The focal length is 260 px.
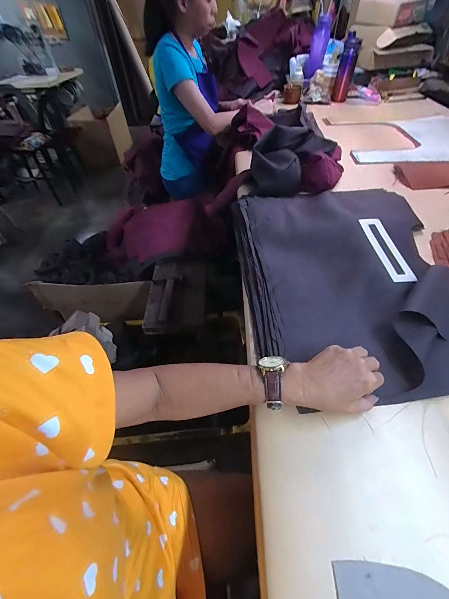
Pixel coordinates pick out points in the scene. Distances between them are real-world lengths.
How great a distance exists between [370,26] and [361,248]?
1.42m

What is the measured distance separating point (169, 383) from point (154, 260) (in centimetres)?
78.1

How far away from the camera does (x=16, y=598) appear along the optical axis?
13.8cm

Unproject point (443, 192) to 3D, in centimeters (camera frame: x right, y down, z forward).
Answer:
(56.8, -27.7, 68.1)

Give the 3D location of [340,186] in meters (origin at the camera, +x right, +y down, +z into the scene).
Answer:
(0.324, -0.314, 0.733)

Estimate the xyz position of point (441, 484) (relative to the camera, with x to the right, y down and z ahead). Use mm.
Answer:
(242, 206, 293)

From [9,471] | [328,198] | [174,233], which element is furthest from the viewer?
[174,233]

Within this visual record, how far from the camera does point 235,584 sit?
0.39 metres

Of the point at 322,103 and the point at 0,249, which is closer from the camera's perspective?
the point at 322,103

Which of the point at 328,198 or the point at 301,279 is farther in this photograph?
the point at 328,198

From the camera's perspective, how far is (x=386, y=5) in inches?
44.18

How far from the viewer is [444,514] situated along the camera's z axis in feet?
0.90

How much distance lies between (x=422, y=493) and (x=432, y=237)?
19.51 inches

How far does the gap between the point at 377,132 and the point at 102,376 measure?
4.019 feet

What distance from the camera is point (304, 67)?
1.25 metres

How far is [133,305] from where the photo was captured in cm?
113.2

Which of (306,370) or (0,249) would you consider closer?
(306,370)

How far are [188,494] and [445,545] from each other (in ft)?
1.03

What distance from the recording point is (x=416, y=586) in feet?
0.78

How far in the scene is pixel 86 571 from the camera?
0.589ft

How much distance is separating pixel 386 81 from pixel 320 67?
0.32m

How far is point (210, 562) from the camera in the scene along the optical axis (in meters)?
0.39

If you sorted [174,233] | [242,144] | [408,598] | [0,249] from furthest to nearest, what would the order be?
[0,249]
[174,233]
[242,144]
[408,598]
